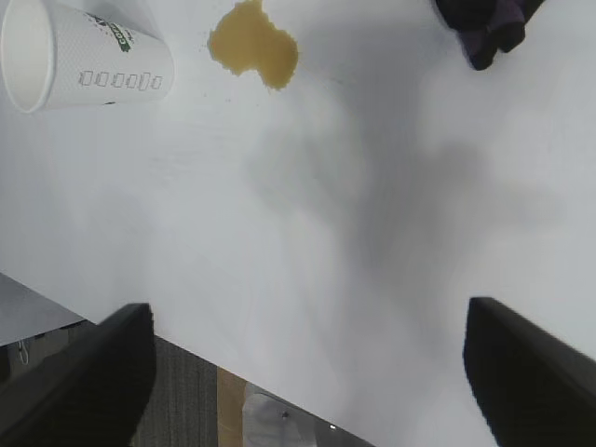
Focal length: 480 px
Looking at this photo, is the spot at pixel 38,237 farther from the camera than the spot at pixel 412,345?
Yes.
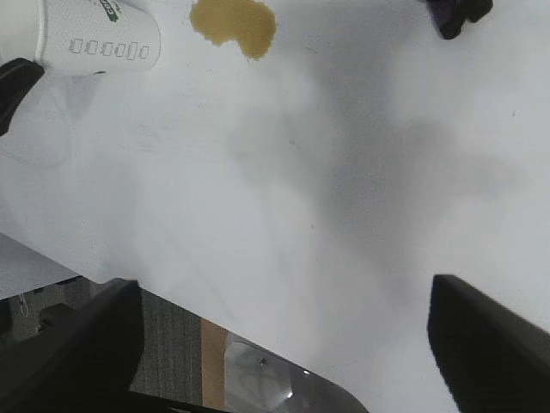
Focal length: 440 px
Looking at this photo, is the spot at pixel 162,216 farther from the camera than the spot at pixel 329,277?
Yes.
